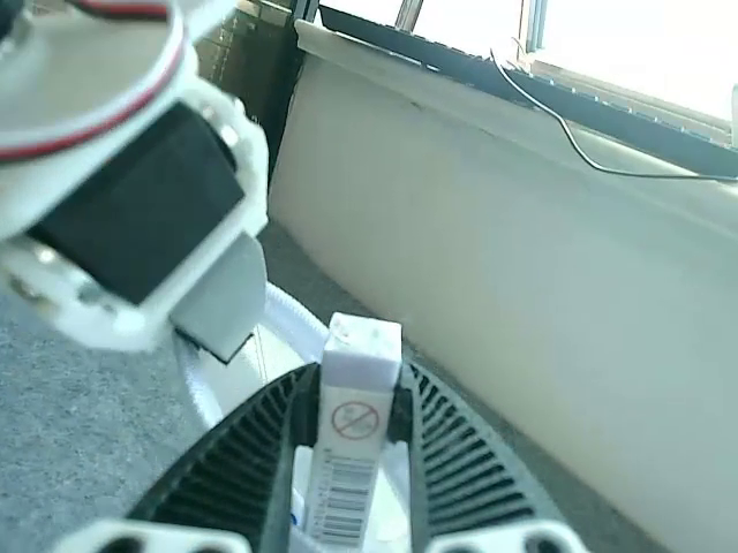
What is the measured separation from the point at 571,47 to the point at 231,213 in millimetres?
1157

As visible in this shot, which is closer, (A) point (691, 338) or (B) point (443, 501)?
(B) point (443, 501)

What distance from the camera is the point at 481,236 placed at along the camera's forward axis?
522 millimetres

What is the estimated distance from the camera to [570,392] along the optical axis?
0.46 metres

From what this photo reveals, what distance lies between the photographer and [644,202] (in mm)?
415

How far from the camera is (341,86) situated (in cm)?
66.0

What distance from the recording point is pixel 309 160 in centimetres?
70.6

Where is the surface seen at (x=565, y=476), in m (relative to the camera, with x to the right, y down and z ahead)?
(0.159, 0.174, 0.455)

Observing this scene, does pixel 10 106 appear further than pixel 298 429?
No

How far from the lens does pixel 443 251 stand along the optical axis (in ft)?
1.82

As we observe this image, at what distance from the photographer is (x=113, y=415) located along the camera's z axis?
353mm

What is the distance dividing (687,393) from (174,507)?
41.9 centimetres

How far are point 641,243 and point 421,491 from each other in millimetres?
392

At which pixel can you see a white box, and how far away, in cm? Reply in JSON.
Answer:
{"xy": [349, 461], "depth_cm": 12.4}

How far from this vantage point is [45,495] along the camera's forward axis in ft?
0.94

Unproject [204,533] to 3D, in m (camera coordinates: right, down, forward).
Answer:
(-0.025, 0.036, 0.072)

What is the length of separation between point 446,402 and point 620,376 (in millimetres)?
374

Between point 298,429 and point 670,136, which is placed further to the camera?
point 670,136
